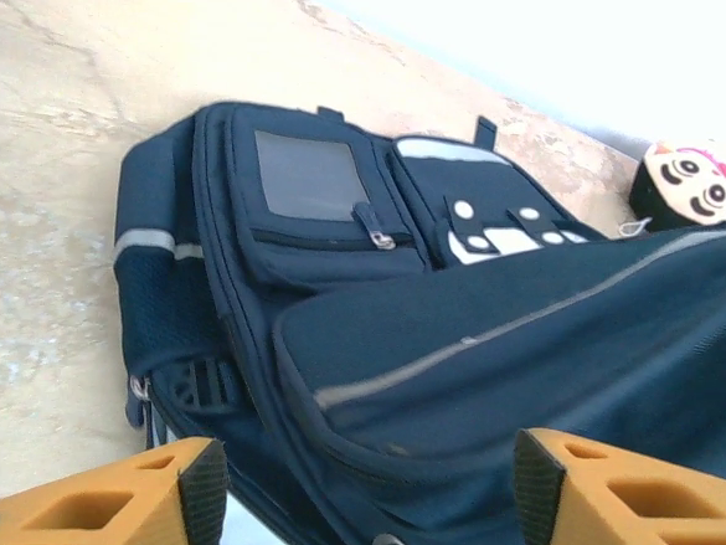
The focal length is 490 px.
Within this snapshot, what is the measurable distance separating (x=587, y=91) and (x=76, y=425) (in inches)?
26.67

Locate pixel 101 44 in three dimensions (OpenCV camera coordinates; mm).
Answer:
(-207, -180, 383)

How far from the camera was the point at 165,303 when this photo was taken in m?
0.25

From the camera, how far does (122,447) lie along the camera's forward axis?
0.27 m

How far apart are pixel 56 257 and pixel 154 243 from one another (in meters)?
0.09

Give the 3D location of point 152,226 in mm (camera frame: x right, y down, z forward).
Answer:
(-117, -25, 270)

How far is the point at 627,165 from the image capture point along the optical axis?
0.68 meters

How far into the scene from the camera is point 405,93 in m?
0.53

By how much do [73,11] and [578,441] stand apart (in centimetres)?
46.6

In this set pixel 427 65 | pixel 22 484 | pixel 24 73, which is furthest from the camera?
pixel 427 65

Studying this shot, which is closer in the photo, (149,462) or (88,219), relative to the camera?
(149,462)

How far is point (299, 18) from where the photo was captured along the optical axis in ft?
1.65

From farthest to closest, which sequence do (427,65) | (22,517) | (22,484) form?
(427,65)
(22,484)
(22,517)

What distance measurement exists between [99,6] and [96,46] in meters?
0.04

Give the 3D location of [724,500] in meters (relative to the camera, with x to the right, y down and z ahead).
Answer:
(0.047, 0.030, 0.063)

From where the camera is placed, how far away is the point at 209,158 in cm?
29.9

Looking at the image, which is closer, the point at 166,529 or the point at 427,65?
the point at 166,529

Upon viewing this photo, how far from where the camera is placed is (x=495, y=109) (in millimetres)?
592

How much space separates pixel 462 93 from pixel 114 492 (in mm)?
580

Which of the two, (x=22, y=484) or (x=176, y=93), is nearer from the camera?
(x=22, y=484)

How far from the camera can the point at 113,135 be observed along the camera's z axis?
353 mm

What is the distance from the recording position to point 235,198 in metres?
0.28

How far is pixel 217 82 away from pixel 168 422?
306mm
